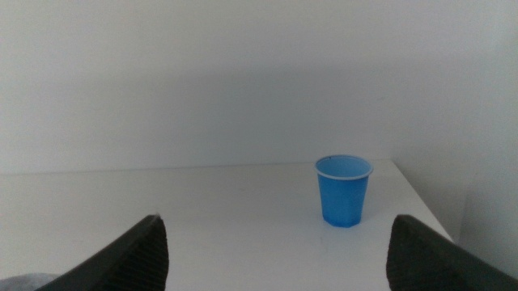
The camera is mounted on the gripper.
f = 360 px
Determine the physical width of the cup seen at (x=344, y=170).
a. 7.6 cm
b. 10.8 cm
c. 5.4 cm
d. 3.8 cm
c. 5.4 cm
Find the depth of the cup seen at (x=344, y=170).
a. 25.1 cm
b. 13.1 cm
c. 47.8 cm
c. 47.8 cm
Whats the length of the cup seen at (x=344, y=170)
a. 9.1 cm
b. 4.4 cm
a. 9.1 cm
